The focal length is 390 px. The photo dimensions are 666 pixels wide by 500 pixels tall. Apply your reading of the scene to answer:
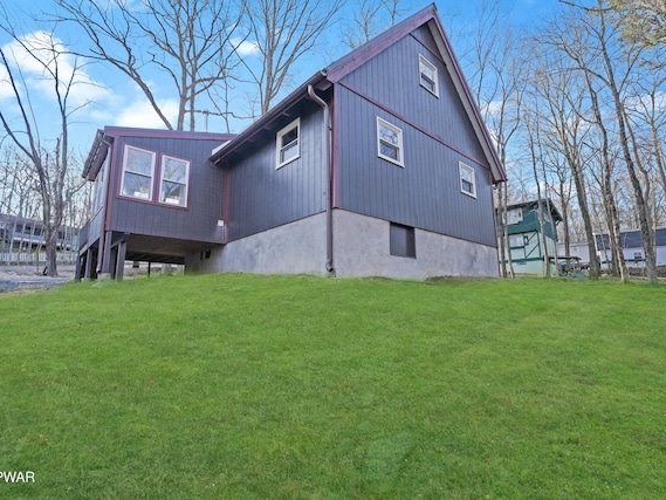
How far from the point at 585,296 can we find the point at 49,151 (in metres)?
29.3

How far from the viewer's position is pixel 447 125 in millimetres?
12935

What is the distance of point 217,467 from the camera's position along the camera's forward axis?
2371 millimetres

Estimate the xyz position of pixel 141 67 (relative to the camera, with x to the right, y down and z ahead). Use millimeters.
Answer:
(-9486, -9015, 19011)

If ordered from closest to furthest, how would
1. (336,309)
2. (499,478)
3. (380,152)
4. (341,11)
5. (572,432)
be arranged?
1. (499,478)
2. (572,432)
3. (336,309)
4. (380,152)
5. (341,11)

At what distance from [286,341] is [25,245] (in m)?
44.0

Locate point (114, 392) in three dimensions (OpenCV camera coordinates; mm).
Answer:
(-1792, 1168, 3144)

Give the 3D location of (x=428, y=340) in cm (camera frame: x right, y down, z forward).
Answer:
(114, 107, 468)

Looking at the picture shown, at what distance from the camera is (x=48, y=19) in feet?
53.6

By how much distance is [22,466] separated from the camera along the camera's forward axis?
2.25 meters

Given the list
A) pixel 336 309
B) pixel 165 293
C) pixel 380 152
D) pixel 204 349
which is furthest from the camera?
pixel 380 152

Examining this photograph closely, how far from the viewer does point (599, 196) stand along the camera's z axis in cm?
2637

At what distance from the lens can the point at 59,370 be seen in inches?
137

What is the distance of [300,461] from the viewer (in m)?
2.48

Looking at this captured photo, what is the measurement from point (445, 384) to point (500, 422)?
626 mm

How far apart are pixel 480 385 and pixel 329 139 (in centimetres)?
661

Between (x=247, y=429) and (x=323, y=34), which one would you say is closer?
(x=247, y=429)

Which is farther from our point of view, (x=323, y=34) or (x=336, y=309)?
(x=323, y=34)

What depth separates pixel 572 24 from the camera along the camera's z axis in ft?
46.4

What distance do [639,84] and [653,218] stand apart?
20771 mm

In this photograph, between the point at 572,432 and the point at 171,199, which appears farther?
the point at 171,199

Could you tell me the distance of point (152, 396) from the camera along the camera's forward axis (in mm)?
3132

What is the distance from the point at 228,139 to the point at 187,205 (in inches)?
107
